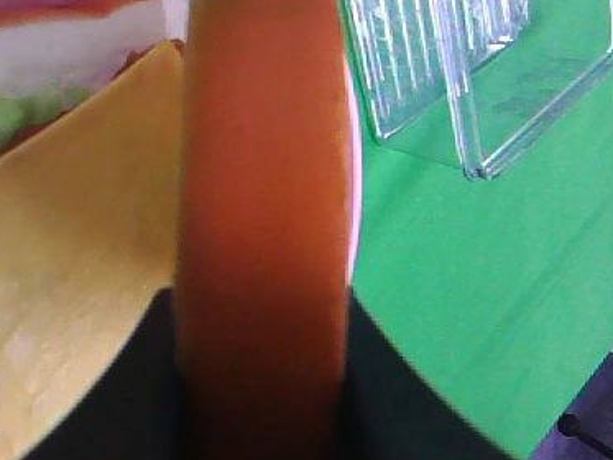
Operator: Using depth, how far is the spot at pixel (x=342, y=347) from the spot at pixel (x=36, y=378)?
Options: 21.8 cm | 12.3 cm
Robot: 12.3 cm
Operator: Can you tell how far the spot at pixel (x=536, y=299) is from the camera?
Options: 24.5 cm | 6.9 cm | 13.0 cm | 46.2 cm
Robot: 46.2 cm
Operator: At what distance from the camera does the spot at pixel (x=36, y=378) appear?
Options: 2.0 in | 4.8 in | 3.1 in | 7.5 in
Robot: 7.5 in
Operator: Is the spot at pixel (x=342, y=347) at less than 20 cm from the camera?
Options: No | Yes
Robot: Yes
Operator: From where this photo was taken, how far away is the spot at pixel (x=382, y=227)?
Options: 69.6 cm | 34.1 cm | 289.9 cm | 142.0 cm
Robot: 34.1 cm
